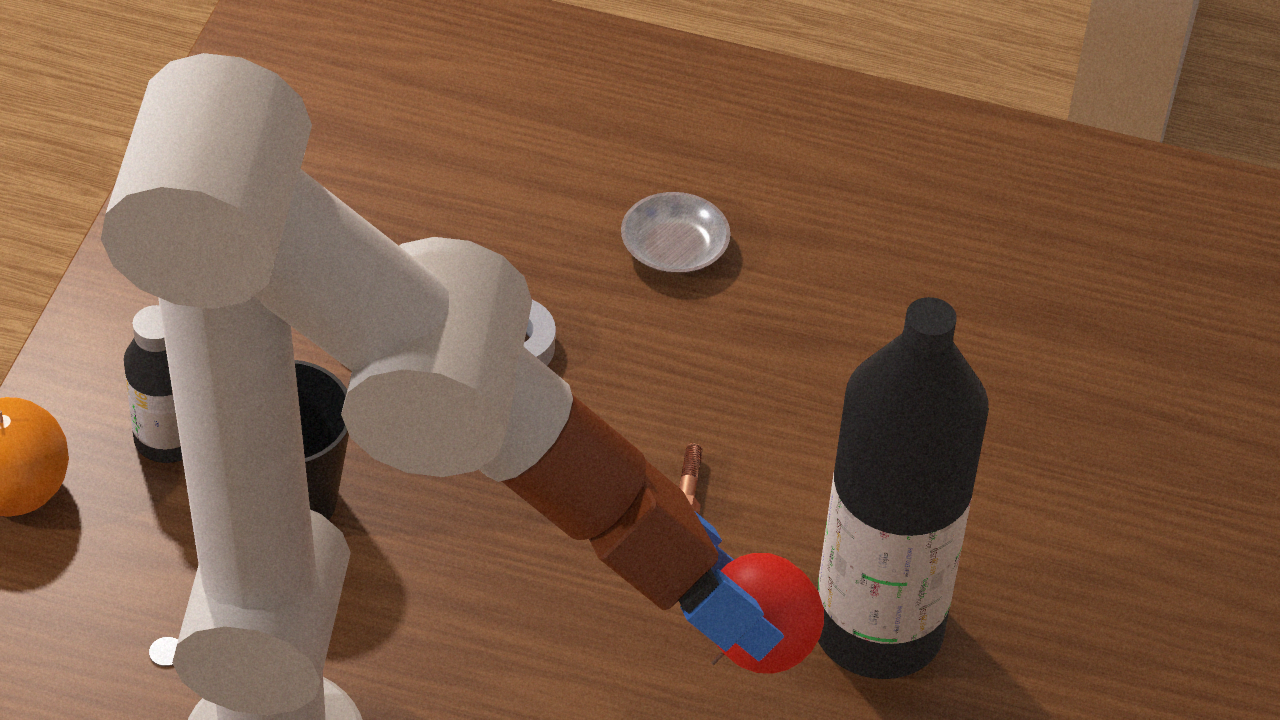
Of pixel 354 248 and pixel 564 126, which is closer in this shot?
pixel 354 248

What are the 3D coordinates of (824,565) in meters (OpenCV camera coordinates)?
(0.119, 0.133, 2.024)

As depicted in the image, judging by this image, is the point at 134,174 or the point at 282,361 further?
the point at 282,361

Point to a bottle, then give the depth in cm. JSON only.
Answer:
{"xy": [901, 498], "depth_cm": 191.4}

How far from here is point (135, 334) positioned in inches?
81.65

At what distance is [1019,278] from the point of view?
229.7 centimetres

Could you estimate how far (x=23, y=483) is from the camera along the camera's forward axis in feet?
6.791

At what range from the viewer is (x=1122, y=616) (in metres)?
2.101

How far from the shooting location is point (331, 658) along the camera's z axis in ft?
6.730

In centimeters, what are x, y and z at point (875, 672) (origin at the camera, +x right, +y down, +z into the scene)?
(15.4, 20.5, 205.4)

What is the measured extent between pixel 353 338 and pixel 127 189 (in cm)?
15.5

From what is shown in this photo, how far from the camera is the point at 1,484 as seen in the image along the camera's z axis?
6.779 feet

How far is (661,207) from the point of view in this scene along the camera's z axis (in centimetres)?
231.5

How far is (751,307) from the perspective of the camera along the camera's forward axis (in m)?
2.268

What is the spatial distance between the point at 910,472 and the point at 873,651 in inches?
7.39

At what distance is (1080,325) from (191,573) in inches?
26.20

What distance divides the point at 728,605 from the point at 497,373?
199 mm

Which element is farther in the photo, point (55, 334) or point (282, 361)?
point (55, 334)
